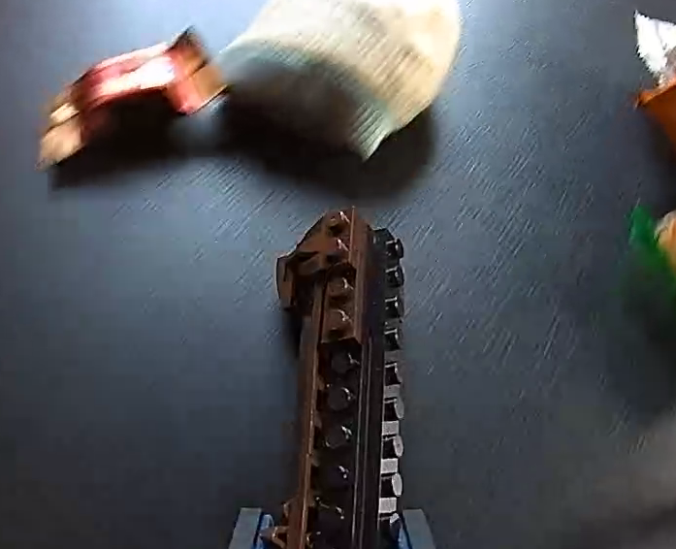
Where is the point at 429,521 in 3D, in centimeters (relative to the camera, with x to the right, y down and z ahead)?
(2.1, 5.5, 12.6)

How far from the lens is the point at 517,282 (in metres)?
0.164

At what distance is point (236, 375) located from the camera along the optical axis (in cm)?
14.2

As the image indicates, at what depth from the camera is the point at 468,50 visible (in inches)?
8.84

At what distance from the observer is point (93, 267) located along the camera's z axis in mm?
156

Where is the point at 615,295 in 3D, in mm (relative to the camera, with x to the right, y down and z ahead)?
(83, 4, 165)

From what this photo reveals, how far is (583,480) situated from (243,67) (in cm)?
15.1

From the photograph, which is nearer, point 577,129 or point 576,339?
point 576,339

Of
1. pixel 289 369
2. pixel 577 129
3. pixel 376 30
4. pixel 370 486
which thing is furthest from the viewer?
pixel 577 129

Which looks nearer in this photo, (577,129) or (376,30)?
(376,30)

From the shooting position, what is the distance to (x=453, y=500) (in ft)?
0.422

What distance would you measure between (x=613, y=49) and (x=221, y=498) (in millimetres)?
249

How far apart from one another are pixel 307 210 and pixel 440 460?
79 millimetres

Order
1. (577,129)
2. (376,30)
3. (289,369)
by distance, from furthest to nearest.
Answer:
(577,129) > (376,30) > (289,369)

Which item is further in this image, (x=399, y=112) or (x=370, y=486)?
(x=399, y=112)

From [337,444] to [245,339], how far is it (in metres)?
0.044

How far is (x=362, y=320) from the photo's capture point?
0.434ft

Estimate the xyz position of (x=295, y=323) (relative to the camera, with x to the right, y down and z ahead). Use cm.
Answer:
(-1.1, 1.2, 15.1)

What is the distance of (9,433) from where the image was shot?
5.06 inches

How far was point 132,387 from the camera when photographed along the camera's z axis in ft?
0.454

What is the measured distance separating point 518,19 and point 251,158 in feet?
0.485

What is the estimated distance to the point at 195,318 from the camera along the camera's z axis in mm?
150

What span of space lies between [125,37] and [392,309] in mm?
161
